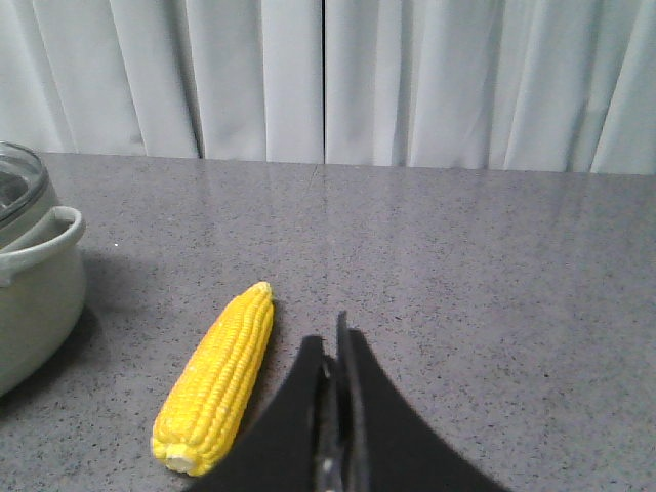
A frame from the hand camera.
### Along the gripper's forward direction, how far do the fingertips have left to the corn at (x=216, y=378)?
18.2 centimeters.

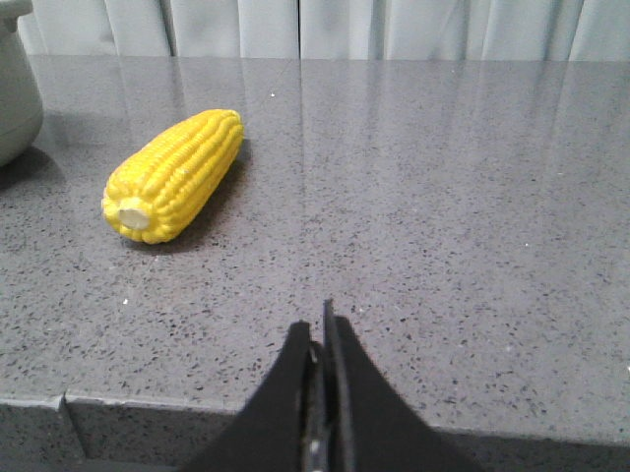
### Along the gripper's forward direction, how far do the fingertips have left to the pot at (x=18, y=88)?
26.8 centimeters.

